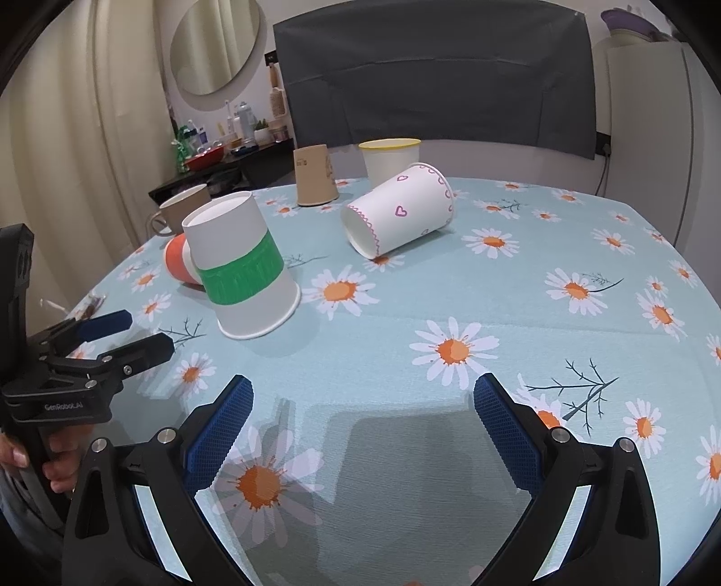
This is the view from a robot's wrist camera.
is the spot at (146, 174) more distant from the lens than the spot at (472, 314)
Yes.
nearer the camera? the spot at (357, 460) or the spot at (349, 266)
The spot at (357, 460).
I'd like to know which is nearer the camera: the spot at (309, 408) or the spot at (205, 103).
The spot at (309, 408).
